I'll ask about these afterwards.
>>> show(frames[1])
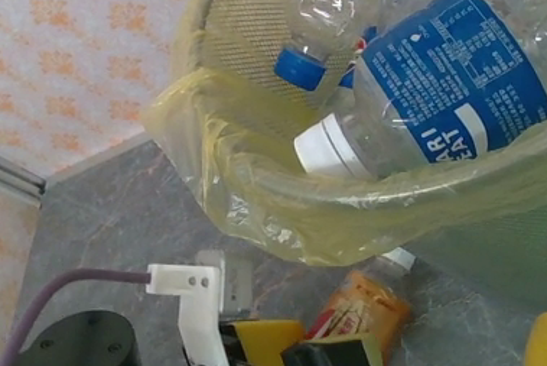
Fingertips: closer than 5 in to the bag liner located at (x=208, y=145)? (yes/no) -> No
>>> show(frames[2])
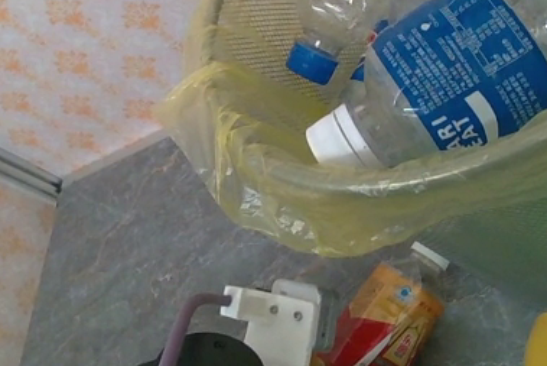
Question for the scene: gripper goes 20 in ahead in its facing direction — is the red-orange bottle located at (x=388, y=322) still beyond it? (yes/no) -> No
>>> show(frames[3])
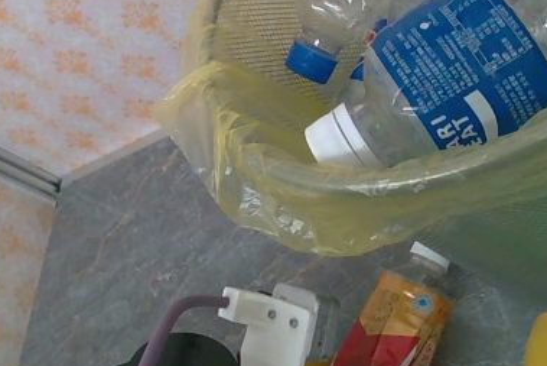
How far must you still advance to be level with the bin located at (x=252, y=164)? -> Approximately 6 in
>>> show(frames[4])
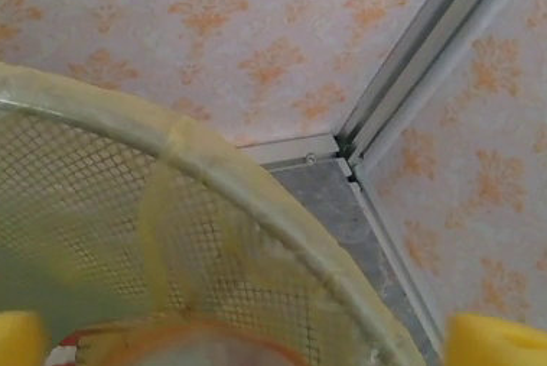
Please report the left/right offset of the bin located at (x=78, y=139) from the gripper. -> Left: 2 in
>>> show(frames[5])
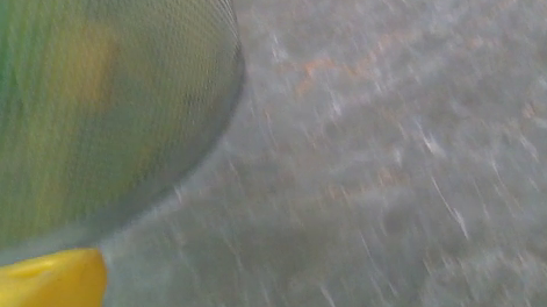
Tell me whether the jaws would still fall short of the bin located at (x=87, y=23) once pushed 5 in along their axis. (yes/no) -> No
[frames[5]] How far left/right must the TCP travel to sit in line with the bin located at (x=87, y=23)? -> Left: 3 in
